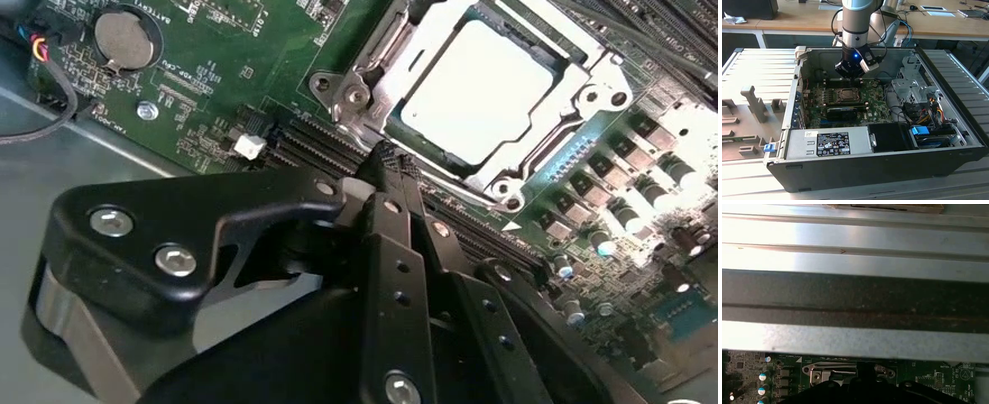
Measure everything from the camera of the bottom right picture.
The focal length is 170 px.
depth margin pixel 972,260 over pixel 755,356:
33 millimetres
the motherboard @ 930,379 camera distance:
184 millimetres
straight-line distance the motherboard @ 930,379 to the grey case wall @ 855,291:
191 millimetres
